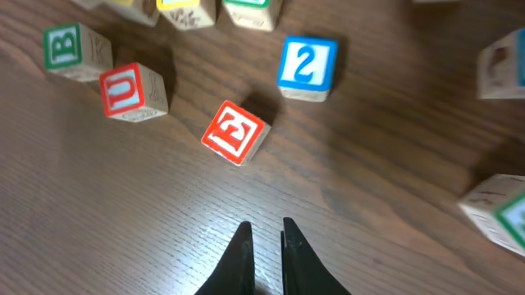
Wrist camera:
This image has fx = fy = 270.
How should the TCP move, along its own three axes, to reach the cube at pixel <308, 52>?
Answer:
right: 2.8 cm, up: 5.7 cm, forward: 8.9 cm
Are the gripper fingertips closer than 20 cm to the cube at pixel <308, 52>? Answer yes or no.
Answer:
yes
